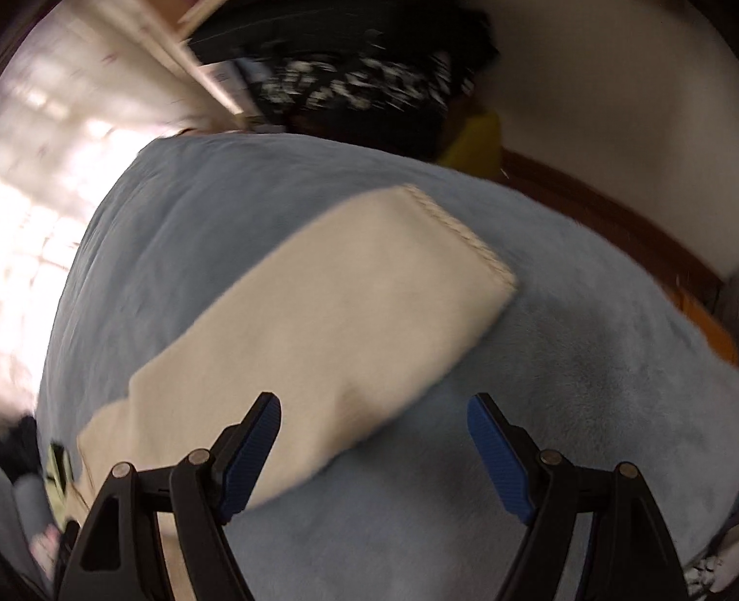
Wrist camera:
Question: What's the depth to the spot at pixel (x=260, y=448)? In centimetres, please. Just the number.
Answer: 8.9

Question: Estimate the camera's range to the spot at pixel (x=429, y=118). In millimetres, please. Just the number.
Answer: 498

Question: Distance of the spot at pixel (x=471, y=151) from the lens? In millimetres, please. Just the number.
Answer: 646

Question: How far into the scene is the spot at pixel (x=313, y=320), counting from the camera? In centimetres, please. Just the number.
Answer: 19.1

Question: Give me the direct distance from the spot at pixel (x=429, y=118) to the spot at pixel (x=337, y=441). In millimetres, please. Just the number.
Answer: 571

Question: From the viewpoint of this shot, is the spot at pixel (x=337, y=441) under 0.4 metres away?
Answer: yes

